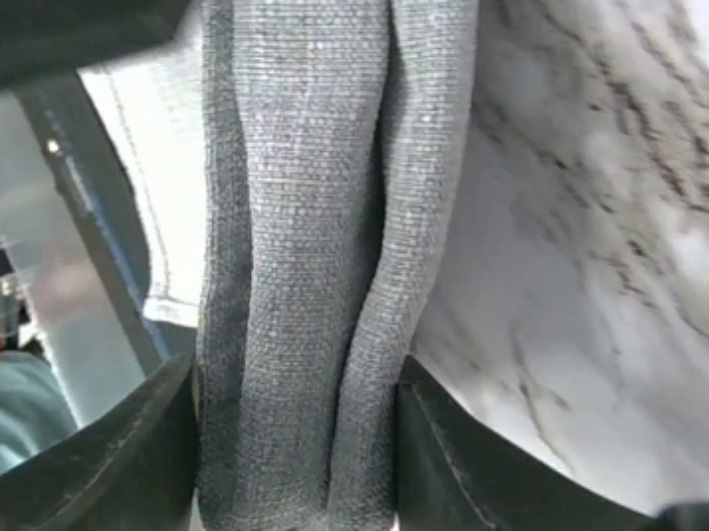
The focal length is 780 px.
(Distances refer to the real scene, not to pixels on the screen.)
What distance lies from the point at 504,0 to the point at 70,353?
656 millimetres

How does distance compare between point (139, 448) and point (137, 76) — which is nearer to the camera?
point (139, 448)

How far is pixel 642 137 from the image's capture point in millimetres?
120

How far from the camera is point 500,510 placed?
0.252ft

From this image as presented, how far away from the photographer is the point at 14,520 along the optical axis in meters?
0.073

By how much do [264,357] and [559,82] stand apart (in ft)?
0.219

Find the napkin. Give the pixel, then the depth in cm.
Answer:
(302, 88), 11.8 cm

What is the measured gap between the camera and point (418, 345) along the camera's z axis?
0.646 feet

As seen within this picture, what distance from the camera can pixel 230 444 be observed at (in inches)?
5.37

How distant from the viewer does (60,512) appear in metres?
0.077

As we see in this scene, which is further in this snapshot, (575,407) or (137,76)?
(137,76)

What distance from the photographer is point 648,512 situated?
0.149 m

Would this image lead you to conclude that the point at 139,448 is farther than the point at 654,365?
No

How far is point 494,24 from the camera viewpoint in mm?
137

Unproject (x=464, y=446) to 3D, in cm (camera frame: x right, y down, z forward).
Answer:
(1.4, 2.3, 9.8)

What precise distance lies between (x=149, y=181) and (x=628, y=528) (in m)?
0.290

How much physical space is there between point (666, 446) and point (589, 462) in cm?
2.1

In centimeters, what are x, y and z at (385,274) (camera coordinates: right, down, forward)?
(0.5, 0.1, 12.9)
